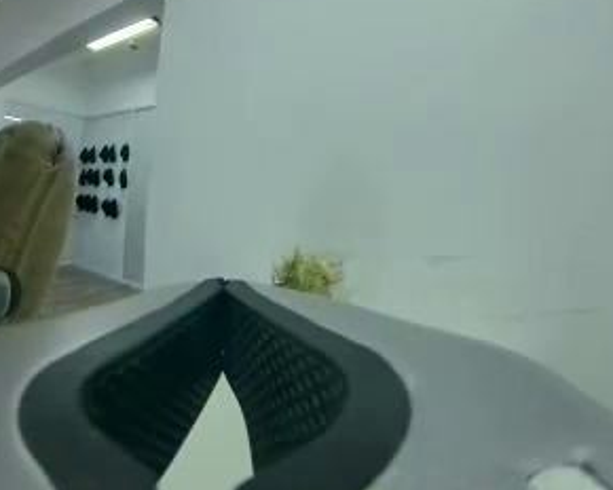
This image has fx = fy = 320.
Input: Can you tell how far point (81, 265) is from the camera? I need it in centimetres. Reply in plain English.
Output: The distance from the camera to point (81, 265) is 384.3 cm.
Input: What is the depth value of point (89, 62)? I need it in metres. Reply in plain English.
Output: Measured from the camera, point (89, 62) is 3.203 m away.
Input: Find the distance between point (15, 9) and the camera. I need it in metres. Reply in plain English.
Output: The camera sees point (15, 9) at a depth of 1.431 m.
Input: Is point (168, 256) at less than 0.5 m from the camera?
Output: No.
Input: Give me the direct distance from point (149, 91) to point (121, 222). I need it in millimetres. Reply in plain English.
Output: The Euclidean distance from point (149, 91) to point (121, 222) measures 1622 mm.
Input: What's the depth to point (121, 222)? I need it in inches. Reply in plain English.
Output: Seen from the camera, point (121, 222) lies at a depth of 135.2 in.
